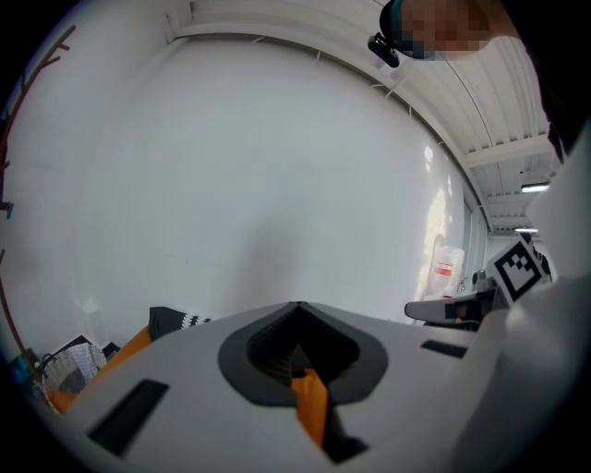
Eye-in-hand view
Input: What distance is the spot at (317, 275) from the camera at? No need to be exact.
Output: roughly 69 cm
Input: How far back from the lens is the spot at (342, 149)? No need to be exact.
Output: roughly 71 cm
Input: distance camera the spot at (398, 298)
No need to be exact.
Output: roughly 88 cm
